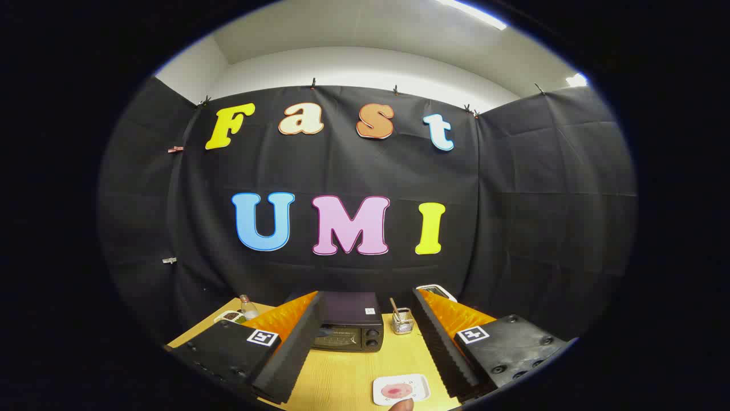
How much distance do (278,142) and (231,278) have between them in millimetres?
826

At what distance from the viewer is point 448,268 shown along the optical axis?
93.5 centimetres

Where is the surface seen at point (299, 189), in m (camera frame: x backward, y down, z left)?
(-0.802, -0.125, 0.323)

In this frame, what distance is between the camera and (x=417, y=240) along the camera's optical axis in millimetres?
900

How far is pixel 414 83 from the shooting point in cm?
102.9

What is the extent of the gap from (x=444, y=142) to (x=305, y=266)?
1.075 meters

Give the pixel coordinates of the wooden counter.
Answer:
[342, 377]

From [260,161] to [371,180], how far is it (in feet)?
1.836

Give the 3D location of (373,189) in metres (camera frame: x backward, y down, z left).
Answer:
(-0.870, -0.125, -0.015)

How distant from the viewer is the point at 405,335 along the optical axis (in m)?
0.548

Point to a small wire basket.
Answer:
(402, 323)

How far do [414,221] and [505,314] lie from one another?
0.810 metres

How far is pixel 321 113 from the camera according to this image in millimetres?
839

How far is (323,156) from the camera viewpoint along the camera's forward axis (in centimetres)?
83.1

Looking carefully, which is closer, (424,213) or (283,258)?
(283,258)

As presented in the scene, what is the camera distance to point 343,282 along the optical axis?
820mm

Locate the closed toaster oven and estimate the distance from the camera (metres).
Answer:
[349,328], 0.419 metres

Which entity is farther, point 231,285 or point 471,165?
point 471,165

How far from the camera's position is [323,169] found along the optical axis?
82.8cm

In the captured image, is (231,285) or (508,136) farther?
(508,136)
